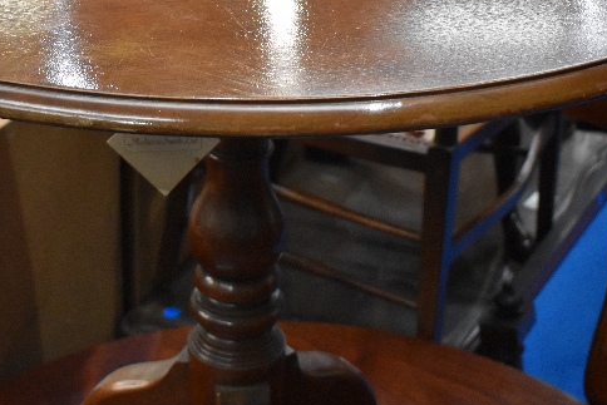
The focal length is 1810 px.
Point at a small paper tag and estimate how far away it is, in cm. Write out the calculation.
Position in the image: (162, 156)
Edge pixels: (112, 148), (210, 152)
Apparent span = sqrt((210 - 112)**2 + (152 - 148)**2) = 98 px
True span ~ 7.9 cm
Distance = focal length * true span / apparent span = 1810 * 7.9 / 98 = 145.9 cm
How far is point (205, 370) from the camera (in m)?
1.676
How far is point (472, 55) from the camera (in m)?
1.276
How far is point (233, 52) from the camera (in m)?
1.290
